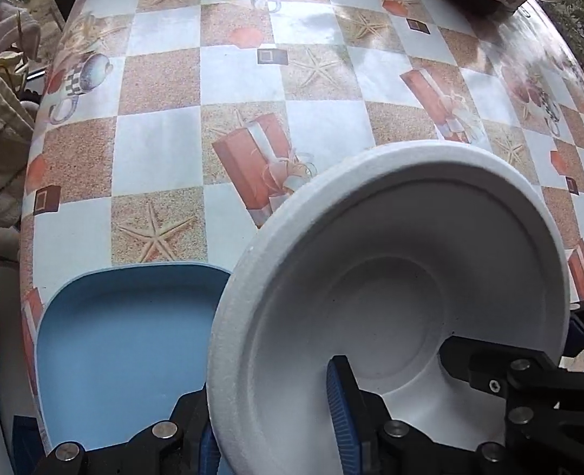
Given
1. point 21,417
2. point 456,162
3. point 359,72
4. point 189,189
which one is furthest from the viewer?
point 21,417

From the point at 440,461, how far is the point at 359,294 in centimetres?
6.9

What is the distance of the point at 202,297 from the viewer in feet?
0.597

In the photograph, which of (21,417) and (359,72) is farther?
(21,417)

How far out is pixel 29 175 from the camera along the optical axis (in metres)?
0.190

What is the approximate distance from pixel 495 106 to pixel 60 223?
0.392 meters

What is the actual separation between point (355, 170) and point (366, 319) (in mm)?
68

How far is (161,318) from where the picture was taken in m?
0.175

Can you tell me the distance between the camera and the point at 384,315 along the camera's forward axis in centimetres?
12.3

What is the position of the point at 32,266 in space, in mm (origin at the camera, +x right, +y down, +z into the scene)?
(-174, 13, 173)

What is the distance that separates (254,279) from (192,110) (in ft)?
0.617

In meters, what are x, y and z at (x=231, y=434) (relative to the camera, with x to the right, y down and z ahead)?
(-0.015, 0.048, 0.071)

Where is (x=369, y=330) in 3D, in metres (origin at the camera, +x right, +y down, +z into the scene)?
(0.030, 0.035, 0.122)

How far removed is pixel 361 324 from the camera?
0.399 feet

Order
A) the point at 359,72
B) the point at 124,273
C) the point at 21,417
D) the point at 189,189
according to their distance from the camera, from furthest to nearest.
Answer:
the point at 21,417, the point at 359,72, the point at 189,189, the point at 124,273

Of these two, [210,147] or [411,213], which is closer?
[411,213]

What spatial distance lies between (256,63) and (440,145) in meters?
0.207

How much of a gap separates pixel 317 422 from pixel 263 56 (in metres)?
0.254

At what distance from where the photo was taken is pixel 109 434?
0.150 metres

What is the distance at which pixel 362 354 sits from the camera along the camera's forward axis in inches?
4.79

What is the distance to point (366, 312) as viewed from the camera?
0.122m

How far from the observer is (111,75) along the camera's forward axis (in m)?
0.216

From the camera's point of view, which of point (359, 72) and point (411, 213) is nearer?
point (411, 213)
